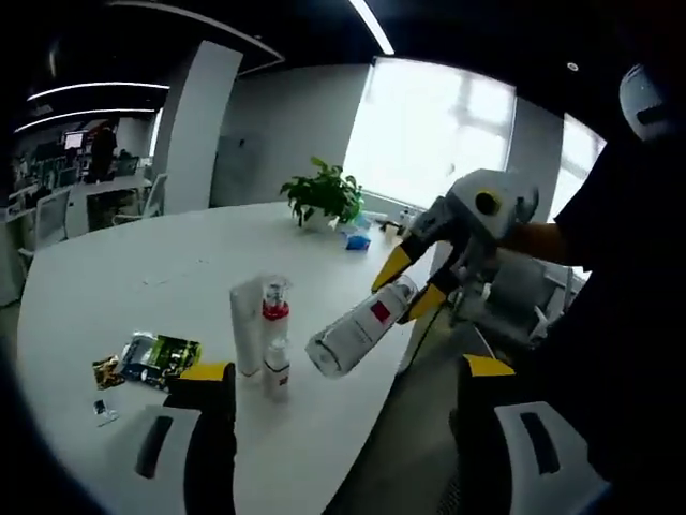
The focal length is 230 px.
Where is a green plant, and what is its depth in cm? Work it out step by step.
Position in the image: (337, 193)
Endpoints: (303, 176), (347, 222)
Size in the image = sqrt((347 - 303)^2 + (222 - 176)^2) = 64 px
Actual size ≈ 31.4 cm
Depth = focal length * actual size / size in the image = 230 * 31.4 / 64 = 112.8 cm
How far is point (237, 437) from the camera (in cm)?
20.3
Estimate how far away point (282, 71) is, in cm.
247.3
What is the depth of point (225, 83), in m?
2.036
